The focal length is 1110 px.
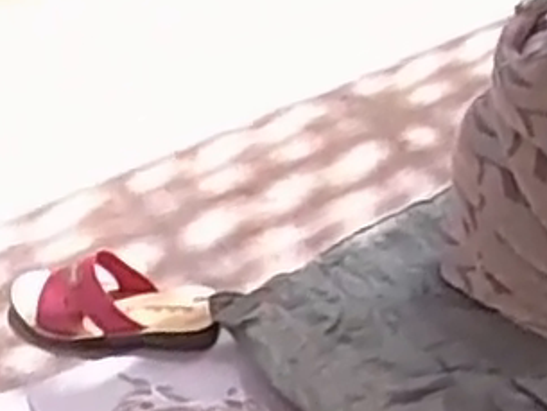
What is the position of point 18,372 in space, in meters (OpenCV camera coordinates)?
(-0.268, 0.175, 1.170)

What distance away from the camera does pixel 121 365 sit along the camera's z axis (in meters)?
1.152

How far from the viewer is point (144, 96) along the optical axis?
5.528 feet

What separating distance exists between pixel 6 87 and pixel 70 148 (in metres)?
0.168

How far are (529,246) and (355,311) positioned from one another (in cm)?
19.3

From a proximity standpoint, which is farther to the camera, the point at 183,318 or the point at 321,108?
the point at 321,108

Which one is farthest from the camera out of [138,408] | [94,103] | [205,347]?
[94,103]

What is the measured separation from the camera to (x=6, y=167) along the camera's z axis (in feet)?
5.355

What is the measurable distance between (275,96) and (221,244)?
43.1 centimetres

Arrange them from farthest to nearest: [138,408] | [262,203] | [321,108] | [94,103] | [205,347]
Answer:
[94,103]
[321,108]
[262,203]
[205,347]
[138,408]

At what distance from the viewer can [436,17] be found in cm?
173.9

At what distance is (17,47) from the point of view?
69.41 inches

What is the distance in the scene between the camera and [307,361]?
1.106 metres

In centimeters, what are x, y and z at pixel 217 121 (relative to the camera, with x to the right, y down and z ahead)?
(-8.2, -12.4, 163.3)

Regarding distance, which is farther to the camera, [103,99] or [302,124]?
[103,99]

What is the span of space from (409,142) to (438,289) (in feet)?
0.935

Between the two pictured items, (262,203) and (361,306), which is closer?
(361,306)

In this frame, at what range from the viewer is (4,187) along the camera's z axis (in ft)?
5.295

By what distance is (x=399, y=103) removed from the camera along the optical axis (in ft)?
4.984

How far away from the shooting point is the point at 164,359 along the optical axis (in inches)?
45.55

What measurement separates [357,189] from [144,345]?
373mm

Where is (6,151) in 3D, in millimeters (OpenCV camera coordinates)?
(-398, -80, 1643)

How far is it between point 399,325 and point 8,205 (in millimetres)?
666
